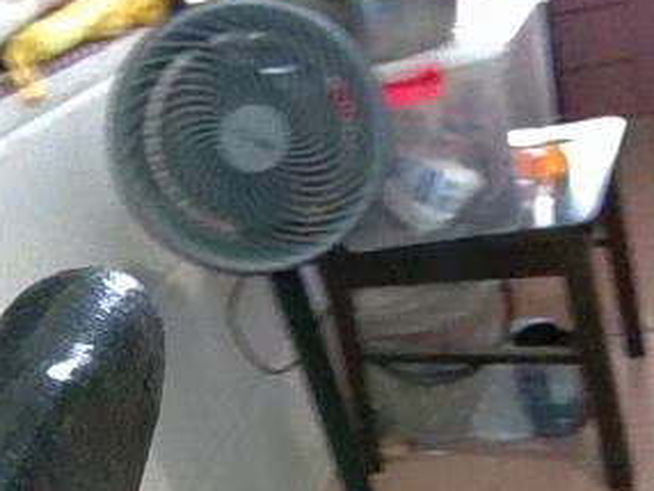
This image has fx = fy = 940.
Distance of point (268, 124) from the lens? That's 831 millimeters.
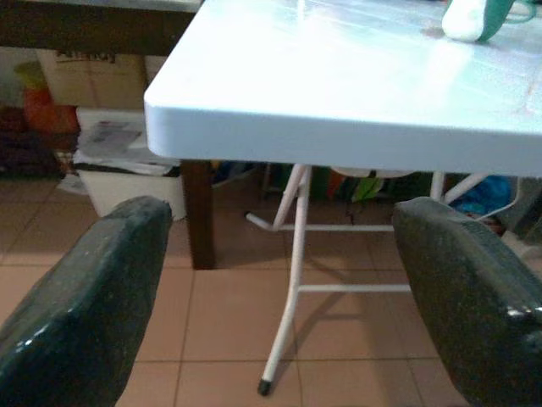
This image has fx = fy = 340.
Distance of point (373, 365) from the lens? That's 859 millimeters.
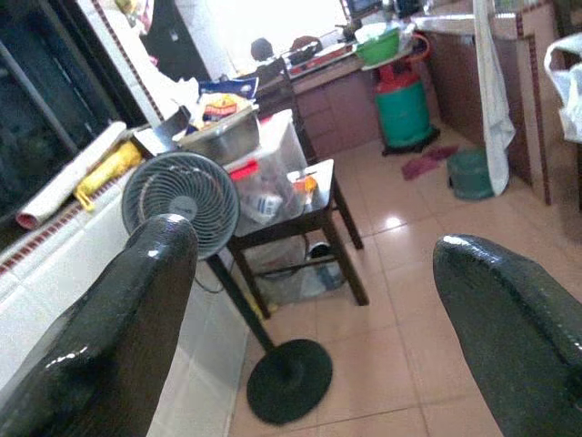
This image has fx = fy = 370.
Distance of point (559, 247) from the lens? That's 1148 millimeters.
